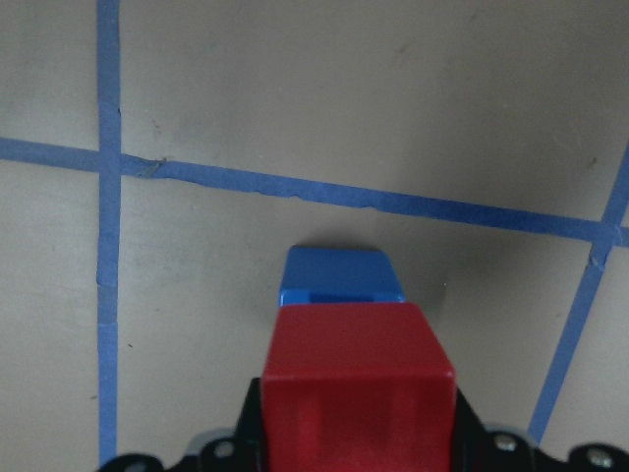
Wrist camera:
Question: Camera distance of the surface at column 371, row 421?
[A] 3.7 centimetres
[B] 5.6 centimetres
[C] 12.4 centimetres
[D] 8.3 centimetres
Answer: [C] 12.4 centimetres

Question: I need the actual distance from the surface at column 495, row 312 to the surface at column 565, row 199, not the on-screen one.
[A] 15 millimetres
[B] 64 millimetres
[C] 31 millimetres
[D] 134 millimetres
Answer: [B] 64 millimetres

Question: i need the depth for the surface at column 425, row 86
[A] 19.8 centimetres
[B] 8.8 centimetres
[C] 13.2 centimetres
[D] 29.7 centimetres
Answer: [A] 19.8 centimetres

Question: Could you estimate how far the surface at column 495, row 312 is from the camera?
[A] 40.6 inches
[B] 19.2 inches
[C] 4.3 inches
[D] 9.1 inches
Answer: [D] 9.1 inches

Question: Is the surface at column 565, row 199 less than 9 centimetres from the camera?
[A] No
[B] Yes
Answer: [A] No

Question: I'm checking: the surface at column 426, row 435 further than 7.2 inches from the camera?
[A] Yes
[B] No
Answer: [B] No

